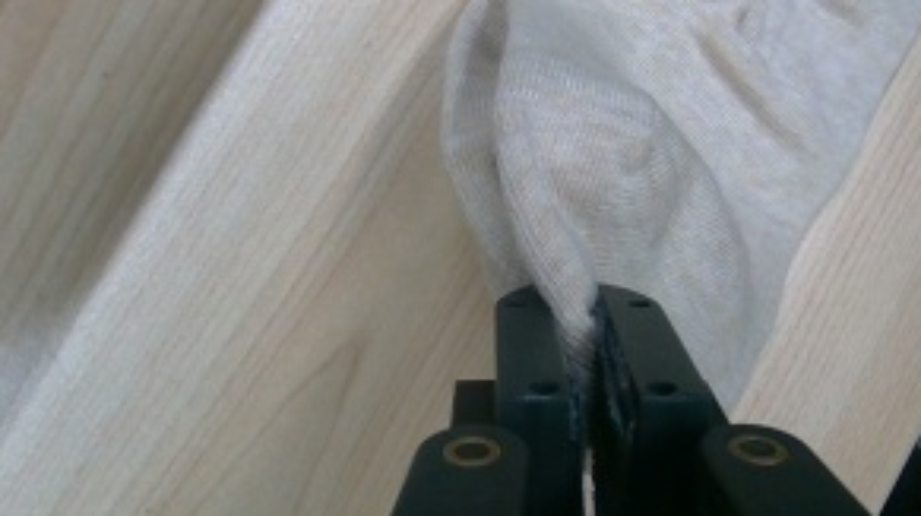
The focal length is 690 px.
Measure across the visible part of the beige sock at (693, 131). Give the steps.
True span ~ 9.2 cm
Edges: (460, 17), (827, 196)
Span in pixels = sqrt((827 - 460)**2 + (196 - 17)**2) = 408 px
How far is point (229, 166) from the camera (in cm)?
13.9
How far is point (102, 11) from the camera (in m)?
0.134
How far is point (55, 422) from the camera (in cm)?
13.4
